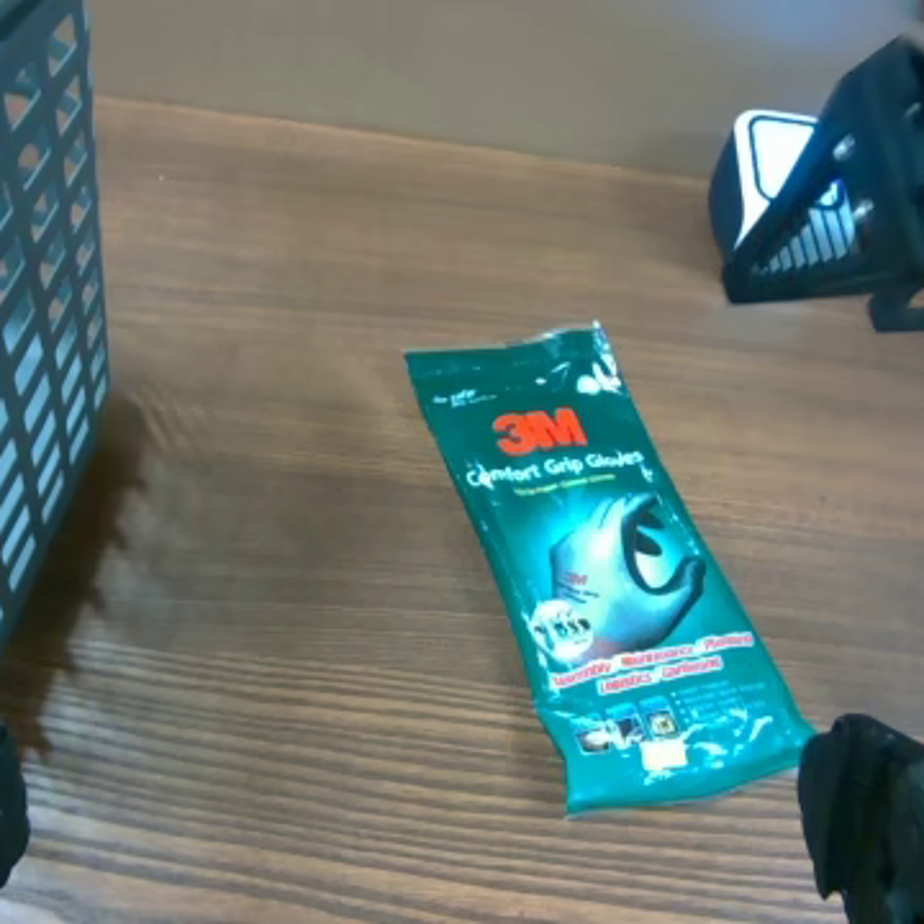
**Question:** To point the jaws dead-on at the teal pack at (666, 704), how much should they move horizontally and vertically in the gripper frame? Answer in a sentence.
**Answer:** The in-plane displacement from the gripper axis to the teal pack at (666, 704) amounts to 4.4 inches to the right and 8.0 inches down.

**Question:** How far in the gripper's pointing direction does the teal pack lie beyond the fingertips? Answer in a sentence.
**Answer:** Along where the gripper points, the separation between its tips and the teal pack is 9.1 inches.

